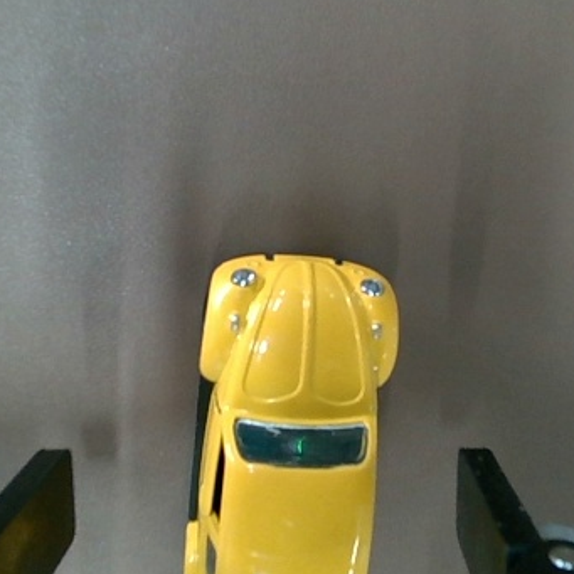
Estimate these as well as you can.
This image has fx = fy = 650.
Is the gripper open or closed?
The gripper is open, with its two fingers apart at the left and right edges.

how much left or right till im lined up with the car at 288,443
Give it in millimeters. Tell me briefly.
6 millimetres to the right, approximately.

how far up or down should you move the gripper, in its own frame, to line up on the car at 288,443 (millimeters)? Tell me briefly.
A correction of 14 millimetres up.

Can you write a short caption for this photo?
A yellow toy car seen from above on a plain grey surface, between two dark gripper fingers.

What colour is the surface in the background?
The surface is grey.

